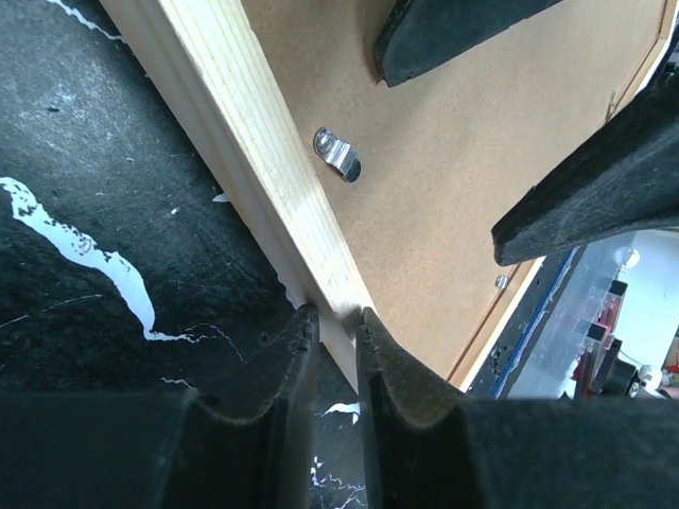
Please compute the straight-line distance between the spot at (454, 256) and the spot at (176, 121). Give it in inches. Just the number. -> 6.0
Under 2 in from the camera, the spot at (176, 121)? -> No.
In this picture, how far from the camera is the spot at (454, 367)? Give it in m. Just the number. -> 0.266
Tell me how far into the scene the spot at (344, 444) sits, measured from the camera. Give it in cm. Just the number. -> 21.8
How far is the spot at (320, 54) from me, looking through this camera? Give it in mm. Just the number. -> 116
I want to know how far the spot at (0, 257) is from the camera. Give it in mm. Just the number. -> 83
